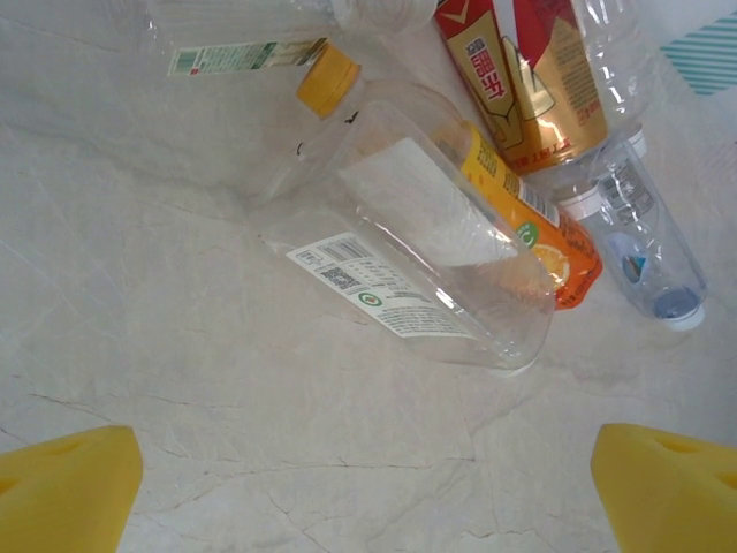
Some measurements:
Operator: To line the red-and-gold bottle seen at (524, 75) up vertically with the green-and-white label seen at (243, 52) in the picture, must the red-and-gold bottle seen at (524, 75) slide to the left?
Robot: yes
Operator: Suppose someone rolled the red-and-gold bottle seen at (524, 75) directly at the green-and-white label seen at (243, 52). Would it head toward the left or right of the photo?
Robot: left
